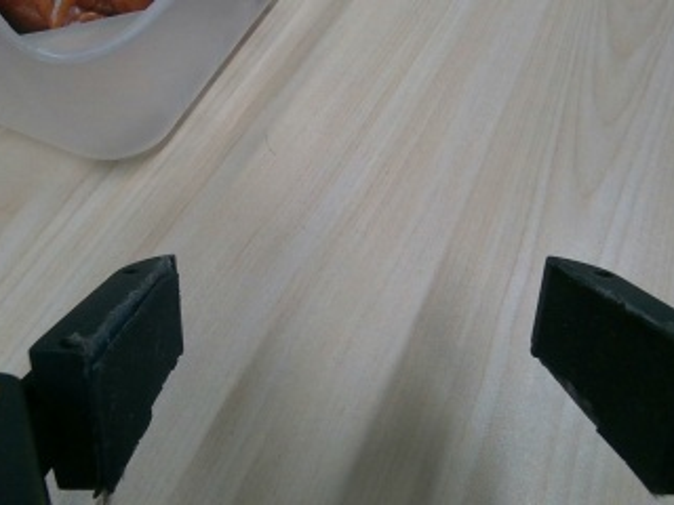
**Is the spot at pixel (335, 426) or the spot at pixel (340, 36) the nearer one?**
The spot at pixel (335, 426).

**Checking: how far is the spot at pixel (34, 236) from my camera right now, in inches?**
5.6 inches.

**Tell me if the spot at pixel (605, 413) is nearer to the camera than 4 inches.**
Yes.

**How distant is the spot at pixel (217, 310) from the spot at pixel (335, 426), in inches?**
1.9 inches.

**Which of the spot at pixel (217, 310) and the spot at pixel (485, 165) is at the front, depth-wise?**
The spot at pixel (217, 310).

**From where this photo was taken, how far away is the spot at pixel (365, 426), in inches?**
4.9 inches.

